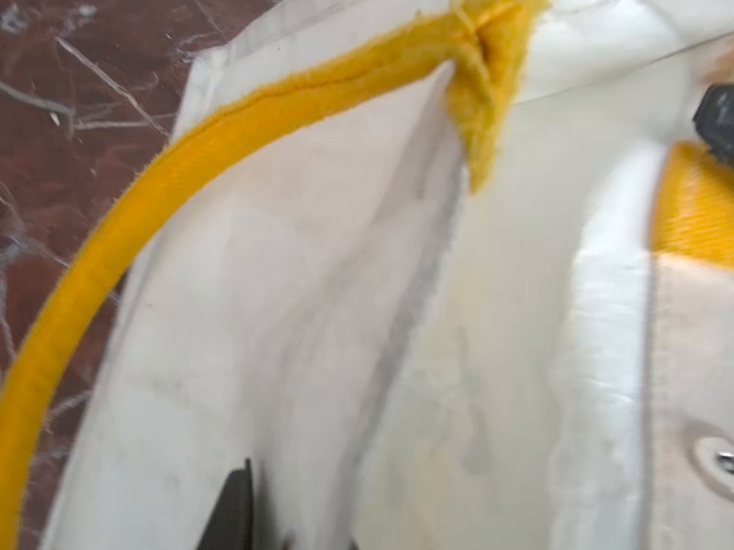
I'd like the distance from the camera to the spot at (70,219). 27.3 cm
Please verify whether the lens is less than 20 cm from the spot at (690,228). yes
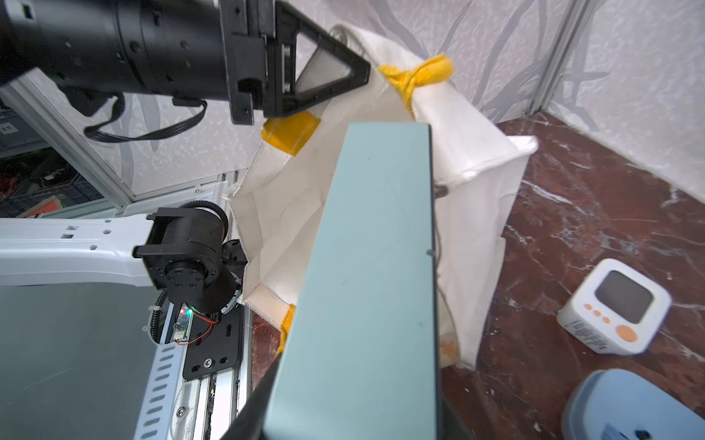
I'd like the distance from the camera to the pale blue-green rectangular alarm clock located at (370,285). 7.9 cm
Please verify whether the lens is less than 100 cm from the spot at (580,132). yes
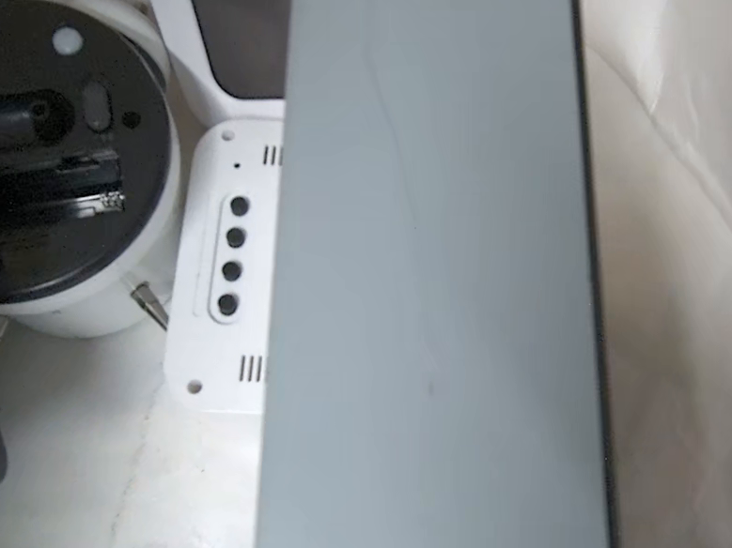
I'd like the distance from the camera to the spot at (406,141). 8.7 cm
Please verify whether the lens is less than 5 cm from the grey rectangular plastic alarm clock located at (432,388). no
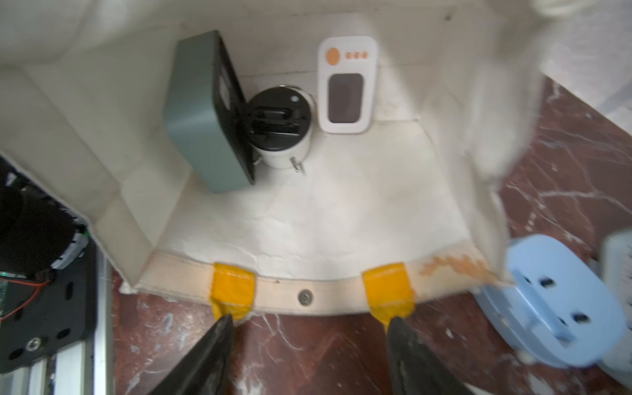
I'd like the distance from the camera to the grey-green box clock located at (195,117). 16.7 cm
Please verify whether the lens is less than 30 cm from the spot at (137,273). yes
